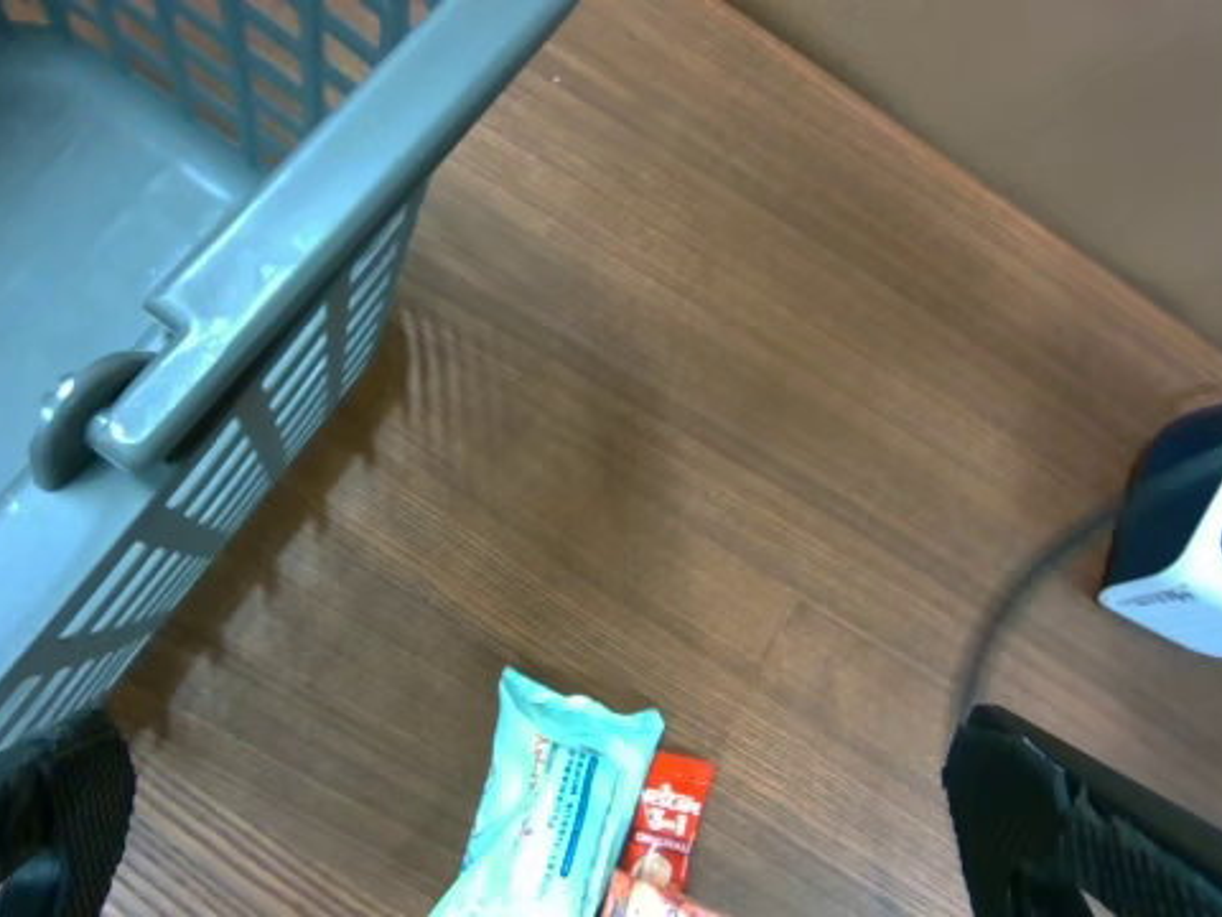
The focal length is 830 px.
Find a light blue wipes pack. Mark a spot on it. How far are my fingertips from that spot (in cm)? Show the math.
Where the fingertips would meet: at (535, 753), depth ≈ 9.5 cm
Light blue wipes pack: at (574, 750), depth ≈ 37.0 cm
Ahead = object depth − fingertip depth = 37.0 − 9.5 = 27.5 cm
Right of the fingertips ≈ 1.4 cm
Down from the fingertips ≈ 9.6 cm
Distance = √(ahead² + right² + down²) = √(27.5² + 1.4² + 9.6²) = 29.2 cm
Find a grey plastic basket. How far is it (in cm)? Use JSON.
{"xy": [29, 166], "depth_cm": 36.9}
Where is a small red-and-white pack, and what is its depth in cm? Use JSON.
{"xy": [681, 775], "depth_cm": 38.5}
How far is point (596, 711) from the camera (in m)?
0.38
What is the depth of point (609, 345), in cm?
42.8
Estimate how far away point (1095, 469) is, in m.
0.46
